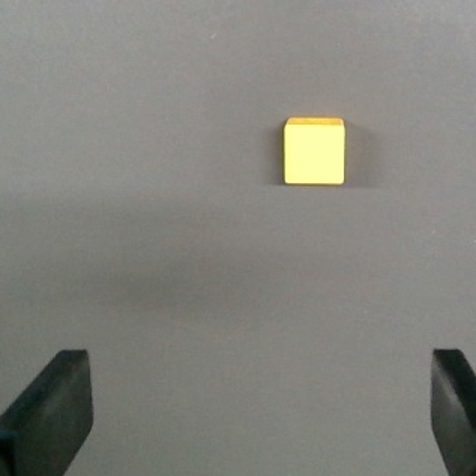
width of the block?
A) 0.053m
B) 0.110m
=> A
